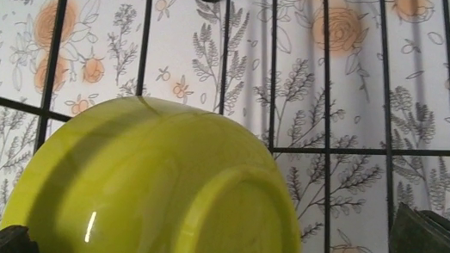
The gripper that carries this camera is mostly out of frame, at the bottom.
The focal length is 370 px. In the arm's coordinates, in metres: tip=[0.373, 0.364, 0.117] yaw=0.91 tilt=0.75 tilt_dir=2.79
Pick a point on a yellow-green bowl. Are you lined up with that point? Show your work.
Yellow-green bowl: at (150, 200)
Going straight down, the gripper lands at: (213, 245)
Offset right in the image ≈ -0.014 m
Offset up in the image ≈ 0.011 m
Image right, in the arm's axes = (cos(yaw), sin(yaw)) = (cos(0.91), sin(0.91)) = (0.614, 0.790)
Image up, in the arm's axes = (-sin(yaw), cos(yaw)) = (-0.790, 0.614)
Move = offset right × image right + offset up × image up = -0.014 × (0.614, 0.790) + 0.011 × (-0.790, 0.614) = (-0.017, -0.004) m
New position = tip + move = (0.373, 0.364) + (-0.017, -0.004) = (0.356, 0.360) m
Distance to move = √((-0.017)² + (-0.004)²) = 0.017 m
Lined up (within 0.02 m)? 0.017 < 0.02, so yes
